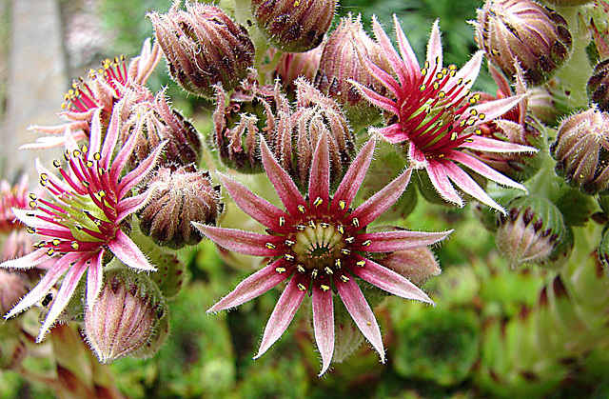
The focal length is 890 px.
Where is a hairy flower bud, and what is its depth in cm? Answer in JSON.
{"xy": [350, 69], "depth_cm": 9.3}
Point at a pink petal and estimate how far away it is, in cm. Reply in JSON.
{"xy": [397, 240], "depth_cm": 8.8}
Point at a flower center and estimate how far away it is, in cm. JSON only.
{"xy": [318, 246], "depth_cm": 9.2}
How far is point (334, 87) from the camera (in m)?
0.094
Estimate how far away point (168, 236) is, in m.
0.090
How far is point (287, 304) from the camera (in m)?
0.087
